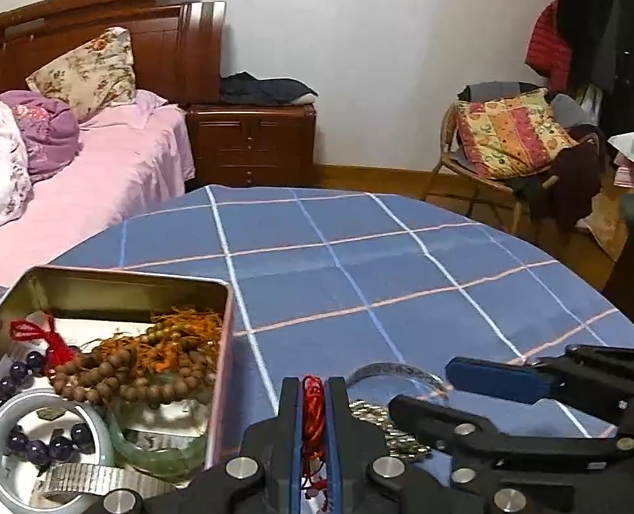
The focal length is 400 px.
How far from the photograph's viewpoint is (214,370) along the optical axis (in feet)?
0.669

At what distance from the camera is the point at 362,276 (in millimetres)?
334

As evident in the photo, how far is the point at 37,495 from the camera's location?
0.441 ft

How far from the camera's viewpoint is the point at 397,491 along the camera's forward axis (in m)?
0.069

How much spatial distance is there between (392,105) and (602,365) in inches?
81.69

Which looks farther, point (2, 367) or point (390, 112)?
point (390, 112)

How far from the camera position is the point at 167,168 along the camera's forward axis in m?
1.202

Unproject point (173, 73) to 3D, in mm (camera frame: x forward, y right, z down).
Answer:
(1518, -613, -809)

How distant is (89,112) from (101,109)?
0.048 metres

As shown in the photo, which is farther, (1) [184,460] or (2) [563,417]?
(2) [563,417]

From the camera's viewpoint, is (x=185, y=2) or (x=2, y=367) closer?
(x=2, y=367)

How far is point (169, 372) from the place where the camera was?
196mm

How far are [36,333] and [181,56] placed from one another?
1.629 metres

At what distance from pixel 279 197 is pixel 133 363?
0.280 metres

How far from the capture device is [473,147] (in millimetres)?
1345

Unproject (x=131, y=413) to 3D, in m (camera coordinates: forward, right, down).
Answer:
(0.192, -0.104, 0.086)

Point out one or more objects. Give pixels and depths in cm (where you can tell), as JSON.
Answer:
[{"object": "green bangle", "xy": [157, 448]}, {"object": "pale jade bangle", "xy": [47, 455]}, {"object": "silver stretch band", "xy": [98, 483]}, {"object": "red knotted tassel", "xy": [56, 351], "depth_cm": 19.7}, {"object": "bed", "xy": [98, 177], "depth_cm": 87.8}]

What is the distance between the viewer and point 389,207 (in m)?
0.448
